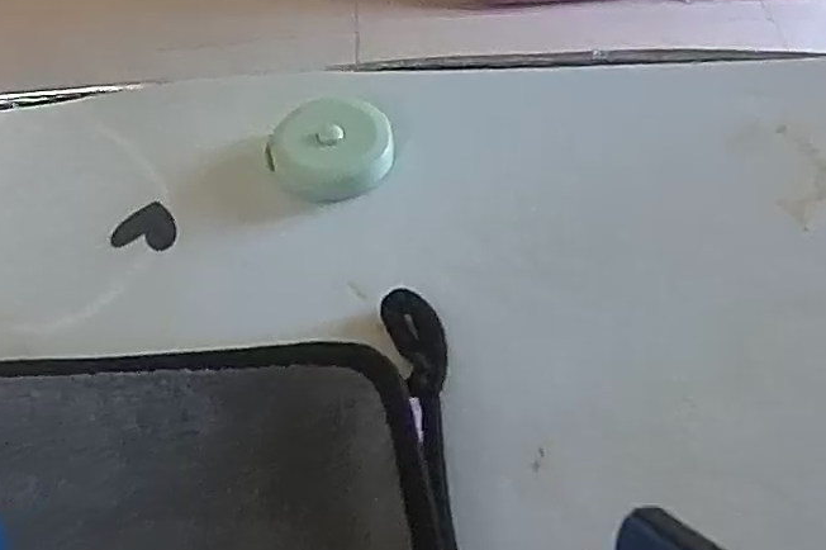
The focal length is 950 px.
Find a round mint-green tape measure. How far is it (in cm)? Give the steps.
Position in the image: (336, 150)
Opposite edges: (267, 156), (393, 143)
Apparent size = sqrt((393 - 267)^2 + (156 - 143)^2) = 127 px
Actual size: about 5.1 cm
Distance from the camera = focal length * actual size / apparent size = 950 * 5.1 / 127 = 38.1 cm
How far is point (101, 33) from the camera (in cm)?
173.9
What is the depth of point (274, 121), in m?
0.410
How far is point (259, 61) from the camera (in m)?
1.616
